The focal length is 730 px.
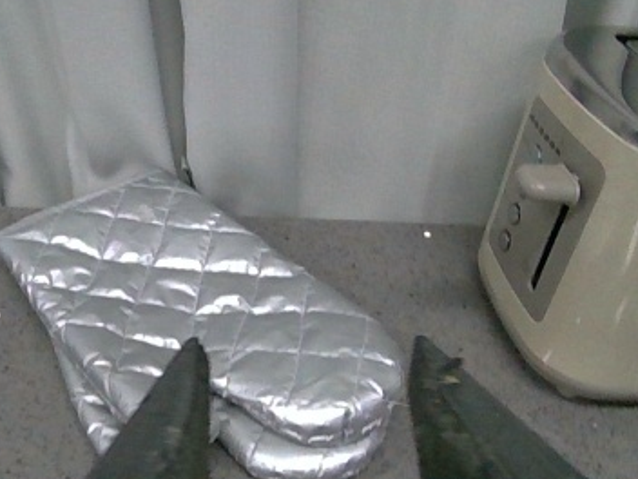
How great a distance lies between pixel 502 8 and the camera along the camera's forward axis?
0.500 meters

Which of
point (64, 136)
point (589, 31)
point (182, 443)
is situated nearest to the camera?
point (182, 443)

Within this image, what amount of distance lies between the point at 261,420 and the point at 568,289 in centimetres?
18.8

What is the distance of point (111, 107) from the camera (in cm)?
51.6

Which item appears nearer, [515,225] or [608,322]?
[608,322]

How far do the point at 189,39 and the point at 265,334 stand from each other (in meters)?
0.201

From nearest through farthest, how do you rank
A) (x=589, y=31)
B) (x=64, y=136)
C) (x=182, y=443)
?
(x=182, y=443) < (x=589, y=31) < (x=64, y=136)

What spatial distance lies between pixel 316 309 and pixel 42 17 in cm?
27.5

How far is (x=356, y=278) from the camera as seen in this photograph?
0.548 m

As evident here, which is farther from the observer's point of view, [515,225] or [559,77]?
[515,225]

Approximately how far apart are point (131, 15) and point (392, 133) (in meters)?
0.215

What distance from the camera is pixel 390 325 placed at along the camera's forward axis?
50.9 centimetres

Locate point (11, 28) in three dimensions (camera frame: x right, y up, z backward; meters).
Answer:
(-0.219, 0.151, -0.491)

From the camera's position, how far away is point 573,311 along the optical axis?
0.430 m

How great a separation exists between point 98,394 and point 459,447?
0.338 m

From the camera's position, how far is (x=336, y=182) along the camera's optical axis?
0.591 m

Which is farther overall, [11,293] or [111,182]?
[111,182]

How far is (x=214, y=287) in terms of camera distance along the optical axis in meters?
0.466

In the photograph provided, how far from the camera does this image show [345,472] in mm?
389

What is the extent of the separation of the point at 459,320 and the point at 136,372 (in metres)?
0.242

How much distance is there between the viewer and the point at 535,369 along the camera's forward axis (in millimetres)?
469

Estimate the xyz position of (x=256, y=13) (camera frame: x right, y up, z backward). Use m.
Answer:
(-0.041, 0.147, -0.468)

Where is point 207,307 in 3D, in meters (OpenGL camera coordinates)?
(-0.071, -0.043, -0.455)
